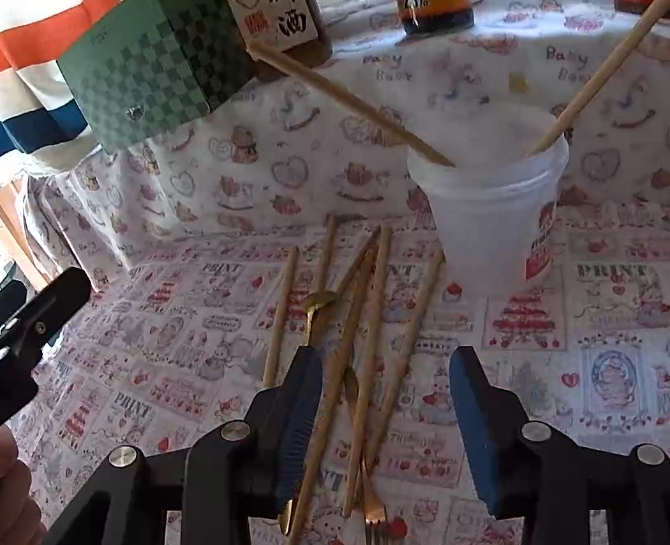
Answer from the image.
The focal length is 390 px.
Of the pair point (x=380, y=220) and point (x=500, y=230), the one farther out is point (x=380, y=220).
Point (x=631, y=299) appears at a camera distance of 20.0 cm.
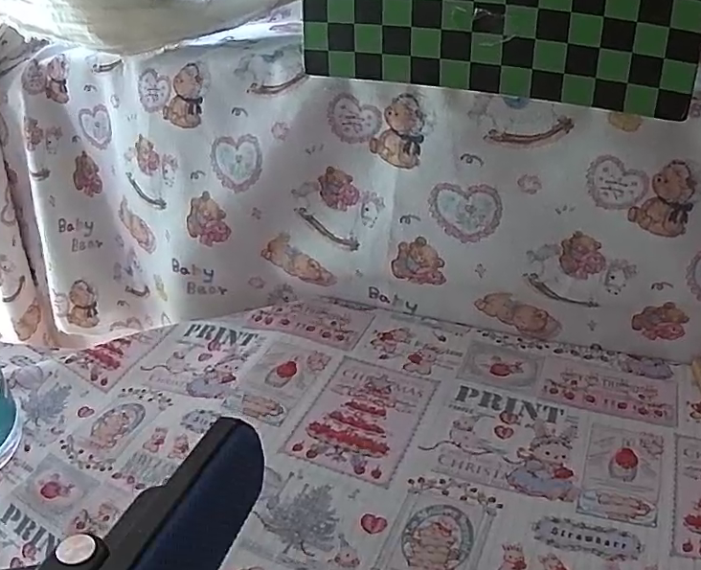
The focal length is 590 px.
Point (x=324, y=154) appears at a camera distance of 30.5 cm.
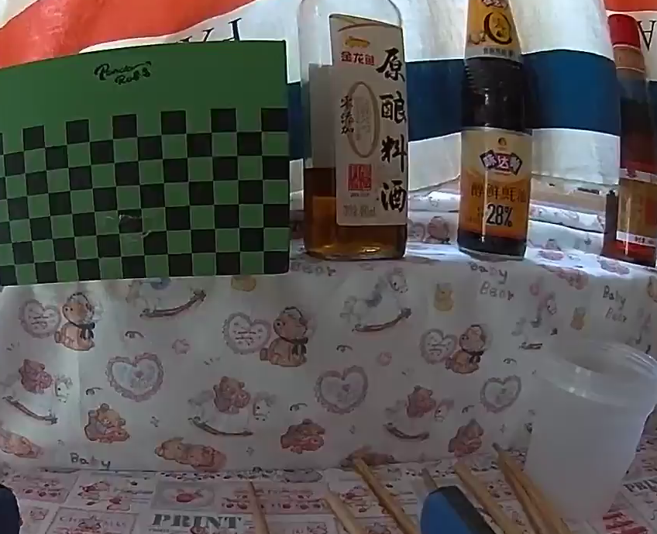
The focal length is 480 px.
Point (x=417, y=105) appears at a camera distance of 36.8 cm.
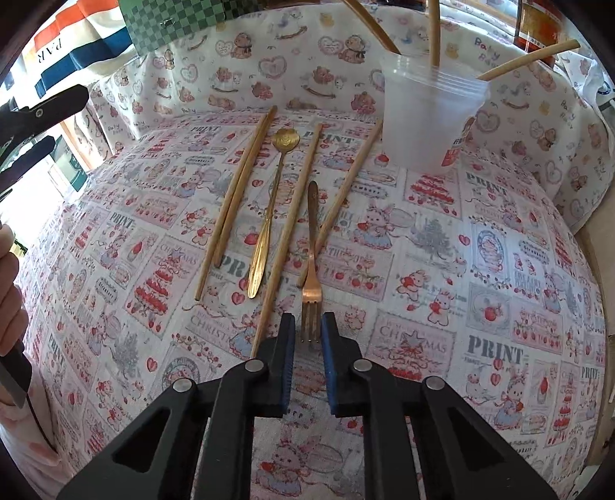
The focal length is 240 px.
Point (x=203, y=356) appears at a camera distance of 12.5 cm.
